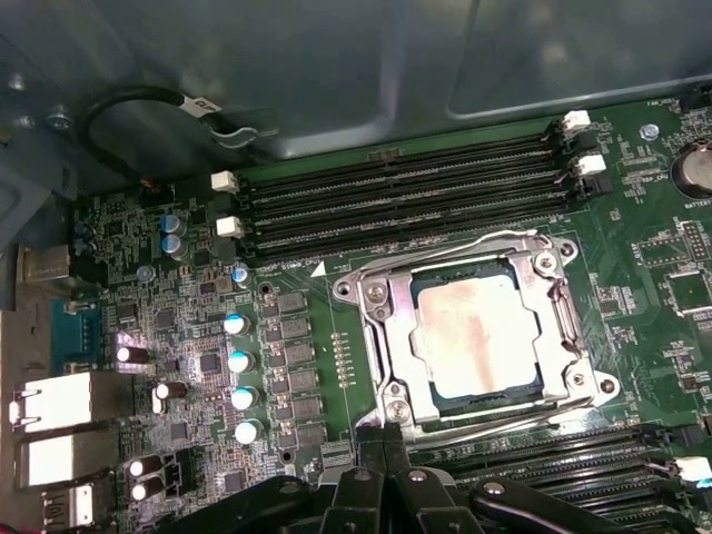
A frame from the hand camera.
please estimate depth for the cover seen at (399, 329)
Roughly is fine.
=> 173 millimeters
What's the depth to the motherboard seen at (324, 335)? Roughly is fine.
=> 178 millimeters
Give me the range from the camera to the capacitors seen at (239, 361). Roughly is fine.
=> 170 millimeters
Estimate how far from the lens the surface at (99, 477) is. Roughly is fine.
=> 159 millimeters
Depth reading at the surface at (268, 302)? Roughly is fine.
=> 182 millimeters
